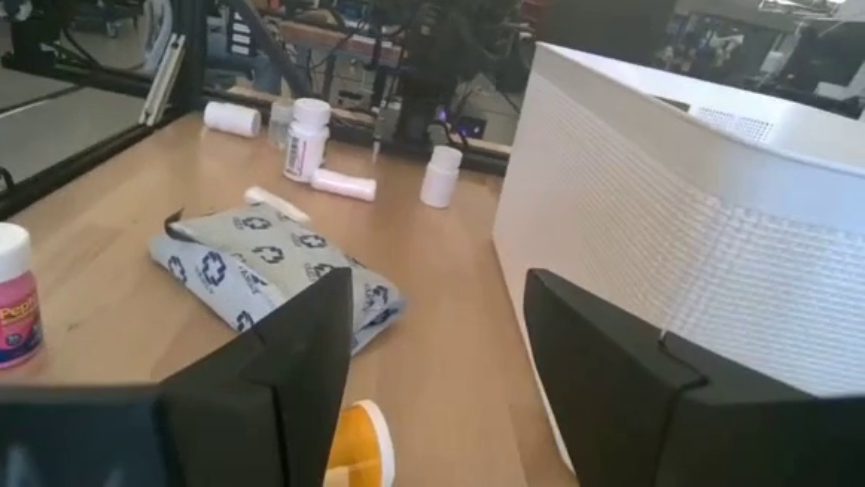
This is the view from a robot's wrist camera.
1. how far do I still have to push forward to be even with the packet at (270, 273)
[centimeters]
around 20.6 centimeters
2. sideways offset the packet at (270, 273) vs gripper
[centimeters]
left 9.1 centimeters
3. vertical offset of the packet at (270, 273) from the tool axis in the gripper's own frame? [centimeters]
down 9.8 centimeters
